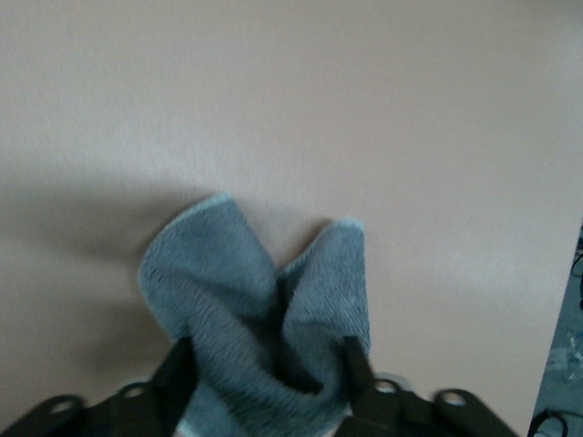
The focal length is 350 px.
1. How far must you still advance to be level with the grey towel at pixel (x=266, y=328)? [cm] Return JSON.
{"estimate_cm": 1.2}
